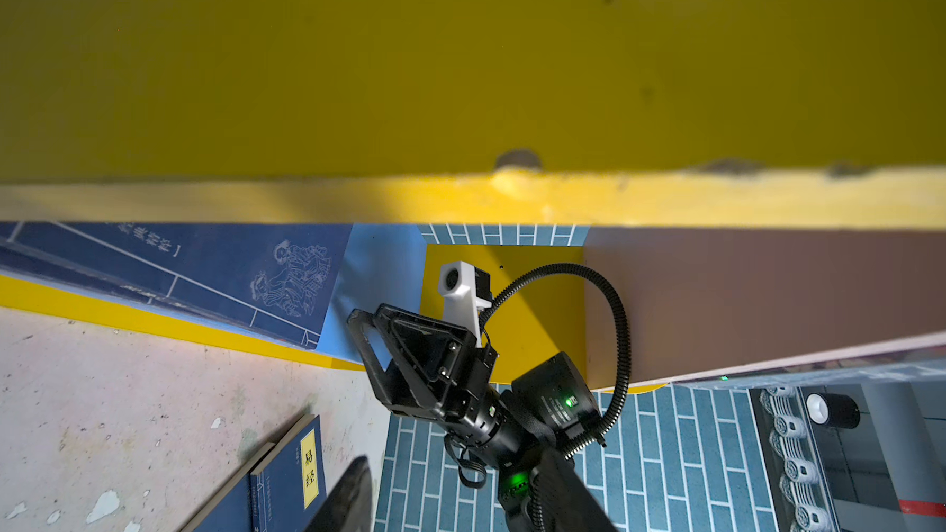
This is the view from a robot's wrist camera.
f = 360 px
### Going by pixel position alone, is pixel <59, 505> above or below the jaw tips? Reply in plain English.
In the camera image, pixel <59, 505> is below the jaw tips.

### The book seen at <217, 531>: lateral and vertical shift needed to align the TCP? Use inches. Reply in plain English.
Adjust 9.2 inches left and 11.5 inches down.

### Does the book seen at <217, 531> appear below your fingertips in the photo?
Yep.

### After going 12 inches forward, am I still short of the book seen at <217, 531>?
nope

